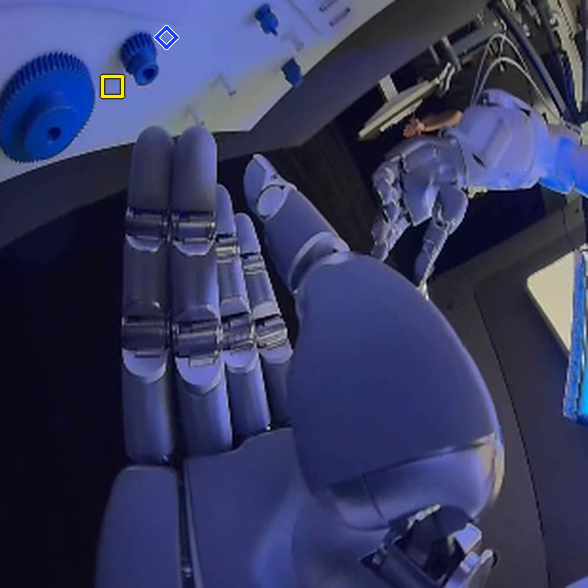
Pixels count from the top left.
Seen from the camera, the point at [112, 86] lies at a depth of 125 millimeters.
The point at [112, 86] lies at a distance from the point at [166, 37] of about 44 millimeters.
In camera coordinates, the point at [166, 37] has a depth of 122 millimeters.
